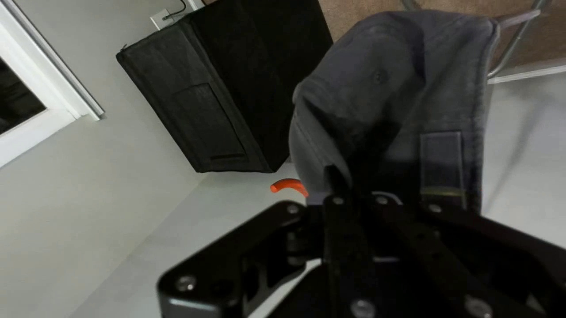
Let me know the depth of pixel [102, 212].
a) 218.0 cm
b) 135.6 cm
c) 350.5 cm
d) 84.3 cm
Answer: b
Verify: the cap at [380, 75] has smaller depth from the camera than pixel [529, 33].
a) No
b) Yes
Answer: b
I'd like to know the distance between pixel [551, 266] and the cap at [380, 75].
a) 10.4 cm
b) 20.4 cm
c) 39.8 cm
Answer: a
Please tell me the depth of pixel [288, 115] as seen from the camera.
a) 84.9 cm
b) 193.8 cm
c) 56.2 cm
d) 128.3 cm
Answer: d
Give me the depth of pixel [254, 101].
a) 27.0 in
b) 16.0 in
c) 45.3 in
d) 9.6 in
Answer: c
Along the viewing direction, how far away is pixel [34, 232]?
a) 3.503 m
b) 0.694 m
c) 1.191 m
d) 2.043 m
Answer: c
